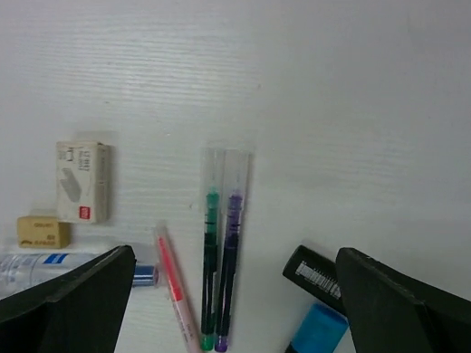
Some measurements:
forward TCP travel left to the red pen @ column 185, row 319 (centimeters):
2.2
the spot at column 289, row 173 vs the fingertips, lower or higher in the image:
higher
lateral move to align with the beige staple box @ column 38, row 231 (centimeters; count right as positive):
-13.7
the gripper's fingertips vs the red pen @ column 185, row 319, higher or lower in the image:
higher
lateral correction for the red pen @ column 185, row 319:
left
